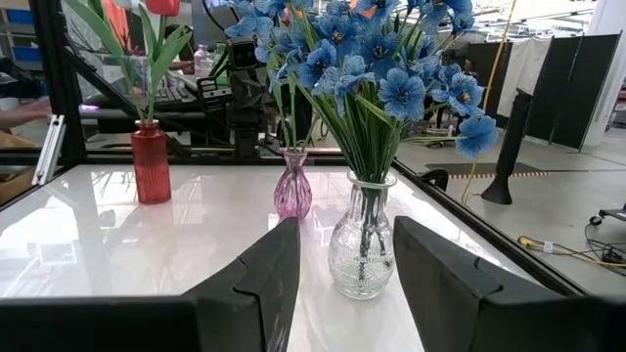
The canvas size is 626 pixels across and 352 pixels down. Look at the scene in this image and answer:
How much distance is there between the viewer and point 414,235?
0.089 metres

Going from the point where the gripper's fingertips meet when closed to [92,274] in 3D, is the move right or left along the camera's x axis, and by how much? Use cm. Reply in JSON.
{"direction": "left", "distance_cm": 25.2}

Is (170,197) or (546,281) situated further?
(170,197)

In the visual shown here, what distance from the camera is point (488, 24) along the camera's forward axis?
4169 millimetres

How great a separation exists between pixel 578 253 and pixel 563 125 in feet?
7.803

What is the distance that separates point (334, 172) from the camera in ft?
2.326

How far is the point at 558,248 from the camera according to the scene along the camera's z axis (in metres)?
2.094

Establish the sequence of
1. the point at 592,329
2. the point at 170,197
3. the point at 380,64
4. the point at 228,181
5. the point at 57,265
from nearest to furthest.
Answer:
the point at 592,329 → the point at 380,64 → the point at 57,265 → the point at 170,197 → the point at 228,181

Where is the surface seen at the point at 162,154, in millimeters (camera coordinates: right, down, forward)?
(-255, -39, 520)

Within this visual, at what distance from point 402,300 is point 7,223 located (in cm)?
51.0

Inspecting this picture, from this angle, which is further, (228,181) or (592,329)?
(228,181)

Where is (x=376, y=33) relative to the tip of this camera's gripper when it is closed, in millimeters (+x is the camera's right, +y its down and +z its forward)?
(34, -127, 128)

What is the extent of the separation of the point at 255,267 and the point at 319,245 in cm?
36.5

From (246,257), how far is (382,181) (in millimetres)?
237

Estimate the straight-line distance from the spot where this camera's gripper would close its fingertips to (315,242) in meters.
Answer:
0.331

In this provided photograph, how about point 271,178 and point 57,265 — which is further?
point 271,178

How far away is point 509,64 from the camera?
3.971 m

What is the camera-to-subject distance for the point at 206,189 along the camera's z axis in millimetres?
568

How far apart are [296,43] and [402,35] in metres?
0.081

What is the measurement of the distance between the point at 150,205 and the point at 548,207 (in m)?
3.122

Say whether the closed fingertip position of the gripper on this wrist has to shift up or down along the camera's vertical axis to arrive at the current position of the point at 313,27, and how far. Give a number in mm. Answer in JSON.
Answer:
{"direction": "up", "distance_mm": 131}

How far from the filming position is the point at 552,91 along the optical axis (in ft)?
12.320

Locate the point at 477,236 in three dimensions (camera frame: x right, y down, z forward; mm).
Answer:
(247, 90, 481)

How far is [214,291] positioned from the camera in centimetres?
5.8

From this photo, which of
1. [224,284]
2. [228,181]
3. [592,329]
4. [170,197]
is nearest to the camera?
[592,329]

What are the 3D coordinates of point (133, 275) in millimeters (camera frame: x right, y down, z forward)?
(-200, 107, 341)

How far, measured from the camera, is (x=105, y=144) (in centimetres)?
73.9
